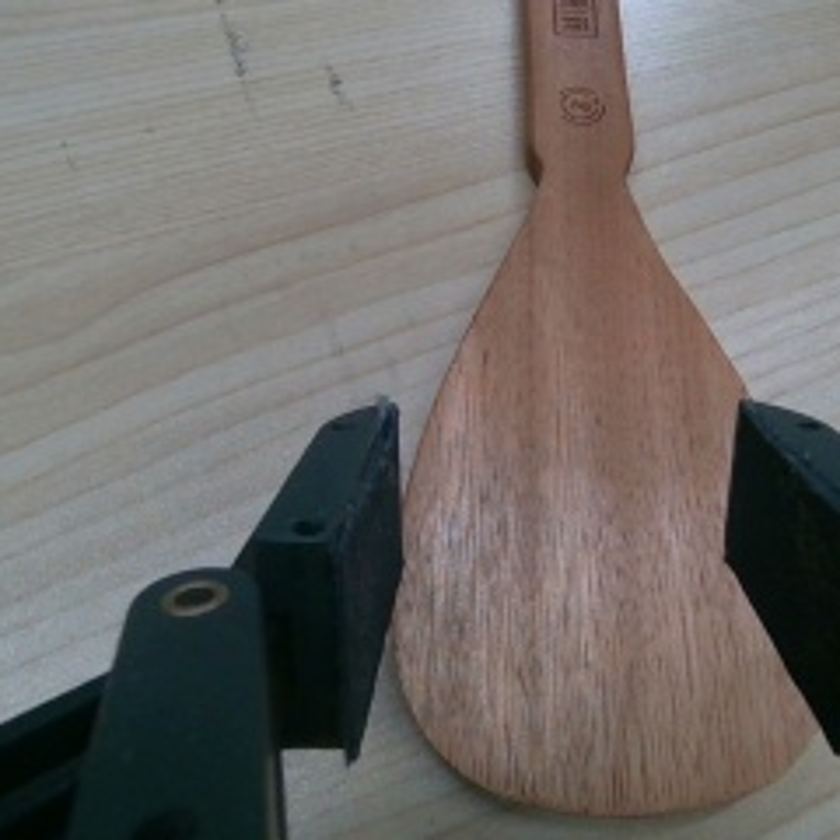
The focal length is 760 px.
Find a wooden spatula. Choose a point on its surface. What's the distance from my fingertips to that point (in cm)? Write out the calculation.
Where the fingertips would meet: at (552, 471), depth ≈ 11.4 cm
Wooden spatula: at (603, 694), depth ≈ 12.3 cm
Ahead = object depth − fingertip depth = 12.3 − 11.4 = 0.9 cm
Right of the fingertips ≈ 0.9 cm
Down from the fingertips ≈ 3.7 cm
Total distance = √(ahead² + right² + down²) = √(0.9² + 0.9² + 3.7²) = 3.9 cm
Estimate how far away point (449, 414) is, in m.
0.14
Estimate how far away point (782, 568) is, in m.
0.09
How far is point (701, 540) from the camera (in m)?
0.14
